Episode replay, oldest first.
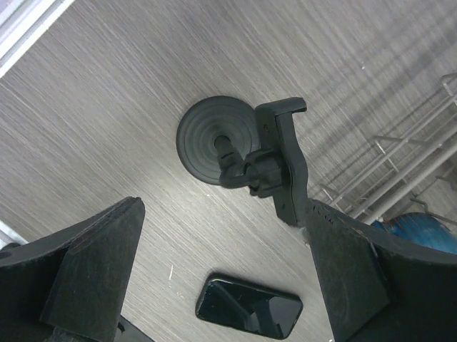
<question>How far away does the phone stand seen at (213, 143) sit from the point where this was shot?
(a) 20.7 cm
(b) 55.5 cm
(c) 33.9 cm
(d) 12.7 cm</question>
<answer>(c)</answer>
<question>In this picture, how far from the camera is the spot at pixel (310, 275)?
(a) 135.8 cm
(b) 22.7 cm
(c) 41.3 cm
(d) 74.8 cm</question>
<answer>(c)</answer>
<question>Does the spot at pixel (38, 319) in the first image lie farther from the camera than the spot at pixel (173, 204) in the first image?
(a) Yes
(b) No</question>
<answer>(b)</answer>
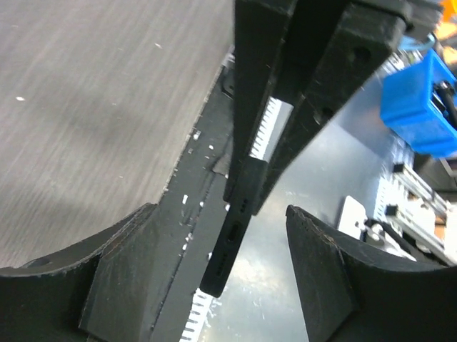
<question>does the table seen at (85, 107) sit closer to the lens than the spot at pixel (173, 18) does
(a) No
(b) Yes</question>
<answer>(b)</answer>
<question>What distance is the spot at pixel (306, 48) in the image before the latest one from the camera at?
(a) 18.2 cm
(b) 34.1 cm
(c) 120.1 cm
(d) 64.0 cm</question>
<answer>(b)</answer>
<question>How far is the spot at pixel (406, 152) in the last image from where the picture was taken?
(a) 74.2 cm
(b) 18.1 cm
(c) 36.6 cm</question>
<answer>(a)</answer>
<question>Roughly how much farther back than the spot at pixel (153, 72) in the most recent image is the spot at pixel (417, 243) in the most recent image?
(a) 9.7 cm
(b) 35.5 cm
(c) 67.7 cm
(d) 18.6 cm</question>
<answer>(b)</answer>
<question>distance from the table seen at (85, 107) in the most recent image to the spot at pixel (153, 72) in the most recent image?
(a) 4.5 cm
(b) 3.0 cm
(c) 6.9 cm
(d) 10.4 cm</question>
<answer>(d)</answer>
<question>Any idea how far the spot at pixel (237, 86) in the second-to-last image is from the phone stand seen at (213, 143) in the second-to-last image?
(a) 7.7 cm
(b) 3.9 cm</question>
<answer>(a)</answer>
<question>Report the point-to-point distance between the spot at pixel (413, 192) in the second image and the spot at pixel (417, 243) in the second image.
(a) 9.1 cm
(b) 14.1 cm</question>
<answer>(b)</answer>
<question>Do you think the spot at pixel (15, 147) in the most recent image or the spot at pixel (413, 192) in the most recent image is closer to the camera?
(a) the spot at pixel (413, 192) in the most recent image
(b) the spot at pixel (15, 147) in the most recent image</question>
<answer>(b)</answer>
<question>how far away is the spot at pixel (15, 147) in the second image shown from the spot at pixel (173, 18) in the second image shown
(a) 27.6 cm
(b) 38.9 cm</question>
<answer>(a)</answer>
